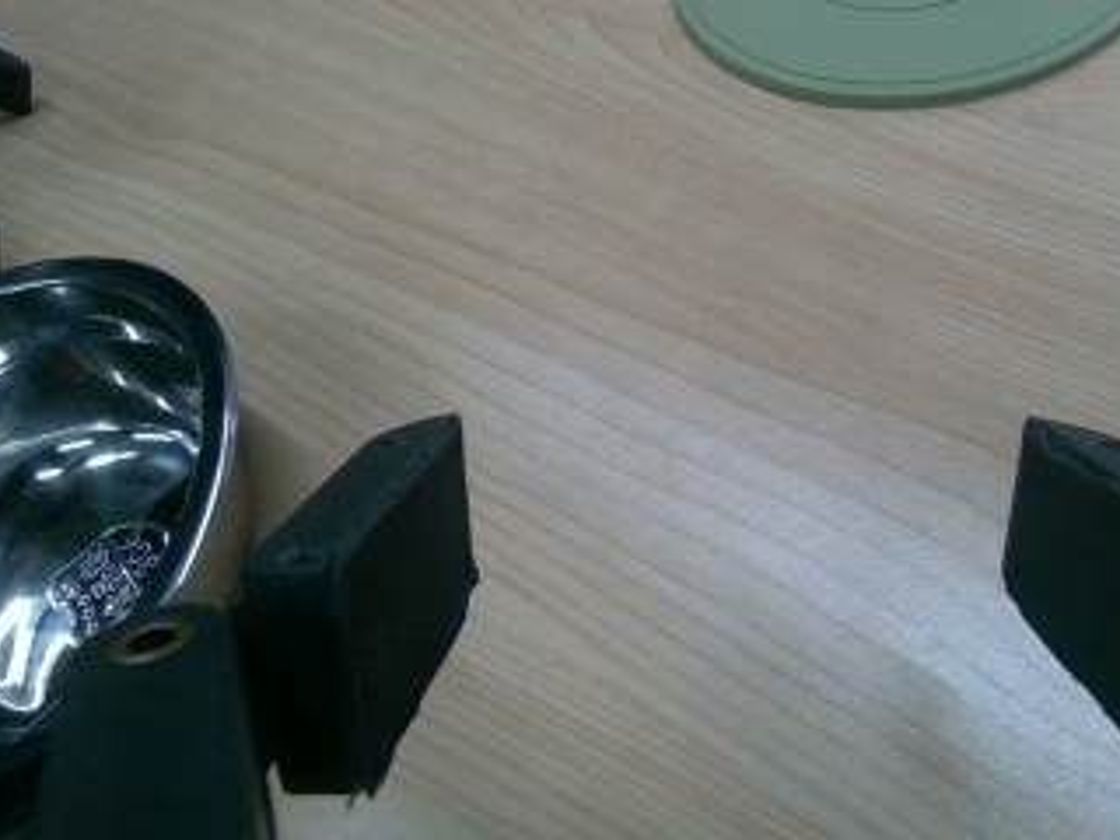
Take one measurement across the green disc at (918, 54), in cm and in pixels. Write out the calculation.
True span ≈ 11.2 cm
Opposite edges: (708, 54), (1086, 54)
Span in pixels = 1086 - 708 = 378 px
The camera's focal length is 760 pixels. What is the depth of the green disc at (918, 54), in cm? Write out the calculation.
Depth = focal length · true span / span in pixels = 760 · 11.2 / 378 = 22.5 cm
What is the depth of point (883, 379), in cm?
18.3
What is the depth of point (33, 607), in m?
0.194
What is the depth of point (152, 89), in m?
0.308
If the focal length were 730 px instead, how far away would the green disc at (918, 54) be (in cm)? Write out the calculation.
Depth = focal length · true span / span in pixels = 730 · 11.2 / 378 = 21.6 cm
